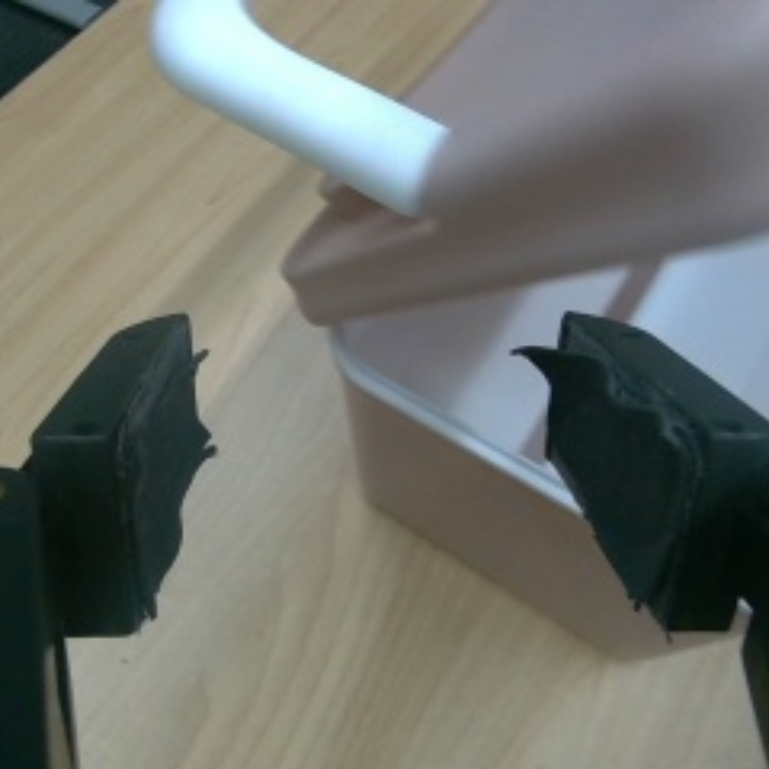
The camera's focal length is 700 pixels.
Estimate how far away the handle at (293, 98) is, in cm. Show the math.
True size ~ 1.7 cm
Edges: (270, 138), (316, 61)
Apparent size = sqrt((316 - 270)**2 + (138 - 61)**2) = 90 px
Depth = focal length * true size / apparent size = 700 * 1.7 / 90 = 13.2 cm
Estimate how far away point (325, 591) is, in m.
0.298
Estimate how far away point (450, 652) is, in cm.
28.4
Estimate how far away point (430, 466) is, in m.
0.223
